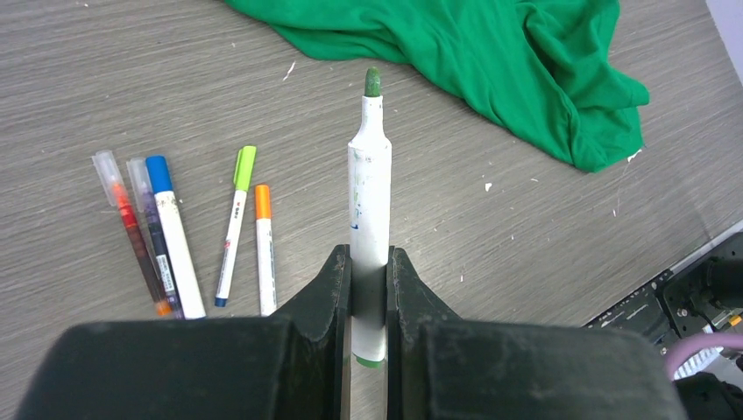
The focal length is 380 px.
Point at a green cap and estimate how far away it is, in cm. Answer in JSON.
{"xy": [246, 155], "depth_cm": 33.3}
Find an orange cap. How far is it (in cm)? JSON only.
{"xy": [261, 188], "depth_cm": 33.3}
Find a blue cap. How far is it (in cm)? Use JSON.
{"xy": [156, 162], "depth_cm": 30.6}
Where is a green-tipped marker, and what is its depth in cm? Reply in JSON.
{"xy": [372, 87], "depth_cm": 9.8}
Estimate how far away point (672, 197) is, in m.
0.505
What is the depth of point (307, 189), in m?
0.356
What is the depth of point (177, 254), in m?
0.302
